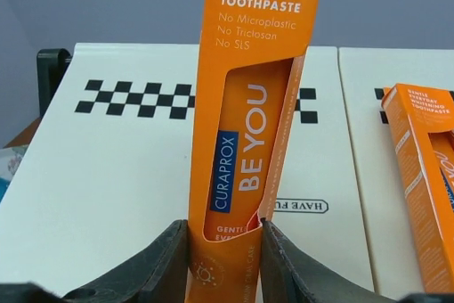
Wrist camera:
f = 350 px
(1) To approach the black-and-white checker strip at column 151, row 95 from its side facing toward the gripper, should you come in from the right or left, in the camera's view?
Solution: right
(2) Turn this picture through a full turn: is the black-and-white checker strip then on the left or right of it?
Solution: left
